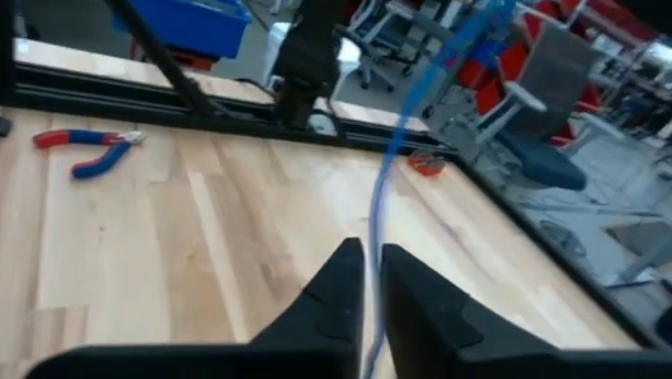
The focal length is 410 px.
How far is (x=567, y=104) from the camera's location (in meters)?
2.34

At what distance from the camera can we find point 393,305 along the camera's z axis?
89mm

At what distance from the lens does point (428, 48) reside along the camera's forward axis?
3775 mm

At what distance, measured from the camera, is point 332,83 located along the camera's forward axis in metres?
0.58

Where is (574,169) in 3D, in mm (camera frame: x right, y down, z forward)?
(1252, -104, 2147)

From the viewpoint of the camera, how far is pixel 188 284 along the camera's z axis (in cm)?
34.7

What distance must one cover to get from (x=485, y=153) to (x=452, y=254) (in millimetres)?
1876

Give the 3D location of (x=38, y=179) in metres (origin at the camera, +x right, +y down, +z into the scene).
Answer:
(-0.271, -0.009, 0.370)

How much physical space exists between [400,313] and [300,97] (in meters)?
0.54

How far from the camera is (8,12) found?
1.254ft

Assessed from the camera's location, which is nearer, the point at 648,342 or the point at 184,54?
the point at 648,342

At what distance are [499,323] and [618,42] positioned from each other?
3.78 metres

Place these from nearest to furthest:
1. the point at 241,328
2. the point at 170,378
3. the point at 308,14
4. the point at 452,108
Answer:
the point at 170,378
the point at 241,328
the point at 308,14
the point at 452,108

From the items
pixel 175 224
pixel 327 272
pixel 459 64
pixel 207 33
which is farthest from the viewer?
pixel 459 64

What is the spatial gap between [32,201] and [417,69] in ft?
14.15

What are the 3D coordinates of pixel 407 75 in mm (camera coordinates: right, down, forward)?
(739, -1186, 4281)

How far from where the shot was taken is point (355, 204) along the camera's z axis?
1.815ft

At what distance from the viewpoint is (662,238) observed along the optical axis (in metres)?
2.41

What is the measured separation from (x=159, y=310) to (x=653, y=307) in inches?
117.73

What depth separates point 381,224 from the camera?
0.54 m

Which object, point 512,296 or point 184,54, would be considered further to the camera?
point 184,54

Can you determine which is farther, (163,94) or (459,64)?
(459,64)

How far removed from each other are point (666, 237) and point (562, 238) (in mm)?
538
